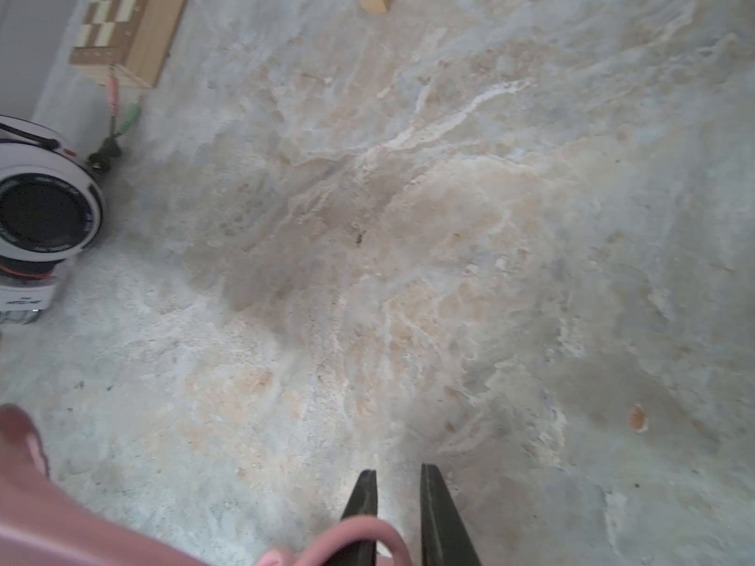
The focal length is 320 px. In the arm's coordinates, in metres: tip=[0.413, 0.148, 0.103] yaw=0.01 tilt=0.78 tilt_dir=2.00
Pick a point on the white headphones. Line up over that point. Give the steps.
White headphones: at (29, 210)
Spot straight below the gripper: (453, 439)
Error right in the image ≈ -0.350 m
Error up in the image ≈ 0.169 m
Image right, in the arm's axes = (cos(yaw), sin(yaw)) = (cos(0.01), sin(0.01)) = (1.000, 0.010)
Image up, in the arm's axes = (-sin(yaw), cos(yaw)) = (-0.010, 1.000)
Move = error right * image right + error up * image up = -0.350 * (1.000, 0.010) + 0.169 * (-0.010, 1.000) = (-0.352, 0.166) m
Goal = tip + move = (0.413, 0.148) + (-0.352, 0.166) = (0.061, 0.314) m
Length of the move = sqrt((-0.352)^2 + 0.166^2) = 0.389 m
Lined up to begin with (within 0.02 m)? 0.389 >= 0.02, so no
